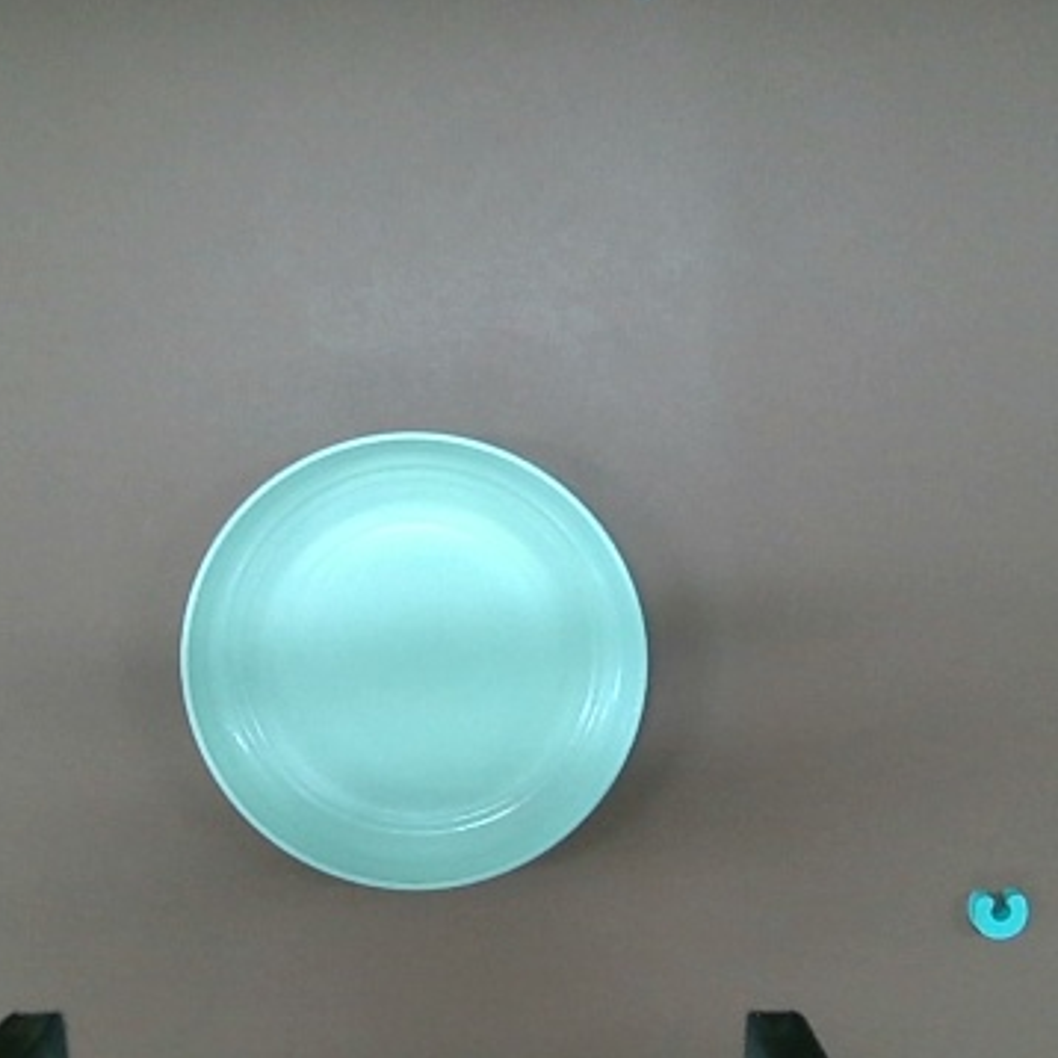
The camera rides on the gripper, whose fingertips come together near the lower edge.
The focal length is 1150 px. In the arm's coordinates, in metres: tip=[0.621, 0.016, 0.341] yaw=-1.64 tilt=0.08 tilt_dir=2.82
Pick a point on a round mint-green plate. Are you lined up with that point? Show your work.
Round mint-green plate: pixel (418, 657)
Spot straight below the gripper: (474, 616)
Offset right in the picture ≈ -0.026 m
Offset up in the picture ≈ -0.018 m
Picture right, in the arm's axes = (cos(yaw), sin(yaw)) = (cos(-1.64), sin(-1.64)) = (-0.069, -0.998)
Picture up, in the arm's axes = (-sin(yaw), cos(yaw)) = (0.998, -0.069)
Move = offset right × picture right + offset up × picture up = -0.026 × (-0.069, -0.998) + (-0.018) × (0.998, -0.069) = (-0.016, 0.027) m
New position = tip + move = (0.621, 0.016) + (-0.016, 0.027) = (0.605, 0.043) m
Length of the move = √((-0.016)² + 0.027²) = 0.031 m
Lined up (within 0.02 m)? 0.031 ≥ 0.02, so no
